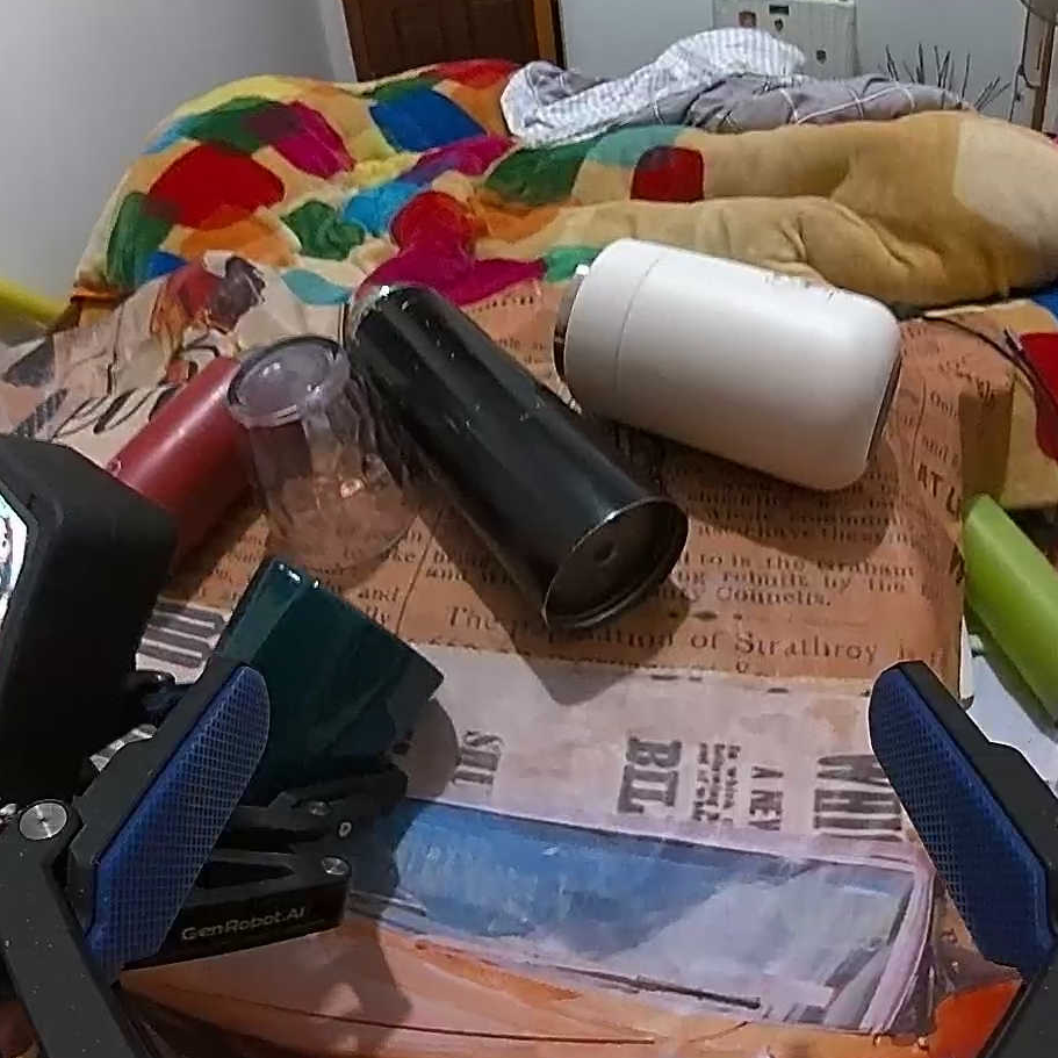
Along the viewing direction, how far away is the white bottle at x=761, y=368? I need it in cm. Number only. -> 26
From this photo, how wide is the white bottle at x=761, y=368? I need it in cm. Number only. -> 8
